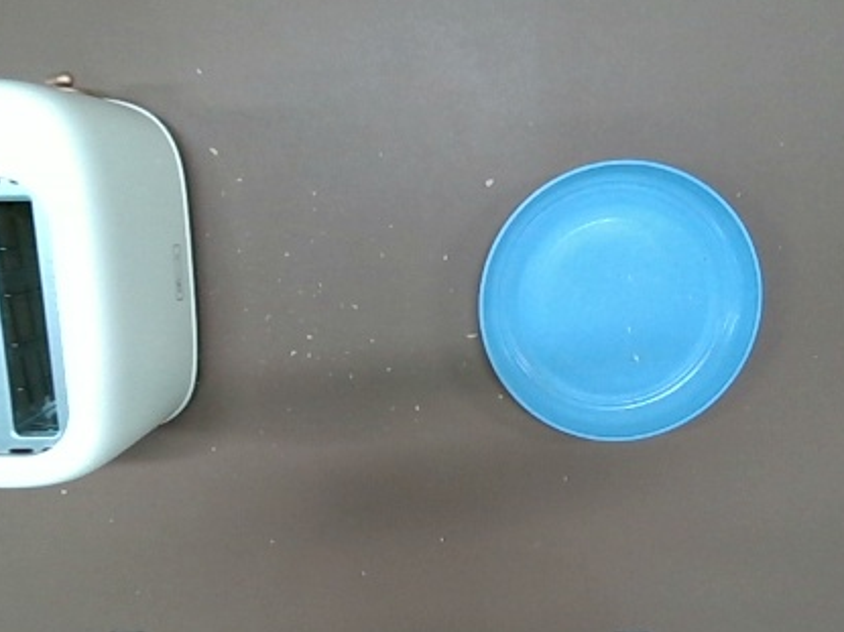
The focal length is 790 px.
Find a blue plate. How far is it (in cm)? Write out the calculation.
Position in the image: (623, 273)
Edges: (480, 300), (761, 300)
Span in pixels = 761 - 480 = 281 px
Real span ~ 19.7 cm
Distance from the camera = focal length * real span / span in pixels = 790 * 19.7 / 281 = 55.4 cm
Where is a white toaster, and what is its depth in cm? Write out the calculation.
Position in the image: (23, 206)
Edges: (10, 82), (43, 483)
Span in pixels = sqrt((43 - 10)**2 + (483 - 82)**2) = 402 px
Real span ~ 21.3 cm
Distance from the camera = focal length * real span / span in pixels = 790 * 21.3 / 402 = 41.9 cm
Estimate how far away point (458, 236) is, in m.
0.57
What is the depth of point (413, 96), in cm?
54.7
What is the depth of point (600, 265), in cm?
56.4
